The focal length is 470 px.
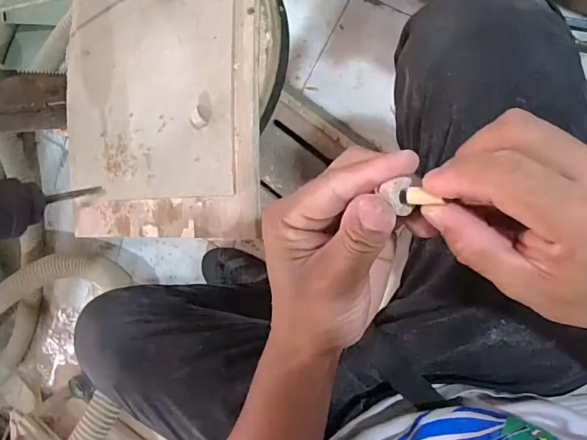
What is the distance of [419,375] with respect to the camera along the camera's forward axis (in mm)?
354

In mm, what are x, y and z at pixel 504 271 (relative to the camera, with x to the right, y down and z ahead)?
(95, 22, 196)

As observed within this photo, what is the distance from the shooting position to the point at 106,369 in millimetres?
491

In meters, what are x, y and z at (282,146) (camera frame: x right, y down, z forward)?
(-0.022, -0.139, 0.878)

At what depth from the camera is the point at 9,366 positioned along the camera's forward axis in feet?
4.79

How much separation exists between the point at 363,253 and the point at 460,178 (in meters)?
0.07

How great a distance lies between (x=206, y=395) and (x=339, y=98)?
1.985 ft

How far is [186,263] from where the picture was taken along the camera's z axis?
1.08 m

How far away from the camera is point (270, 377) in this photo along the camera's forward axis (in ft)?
0.95

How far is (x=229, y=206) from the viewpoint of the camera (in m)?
0.42

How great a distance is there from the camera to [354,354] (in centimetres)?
40.4

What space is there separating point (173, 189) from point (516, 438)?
0.36 meters

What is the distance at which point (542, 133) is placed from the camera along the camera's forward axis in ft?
0.56

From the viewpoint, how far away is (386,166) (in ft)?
0.73

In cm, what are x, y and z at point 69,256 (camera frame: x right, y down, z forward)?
(-64.3, 8.0, 122.5)
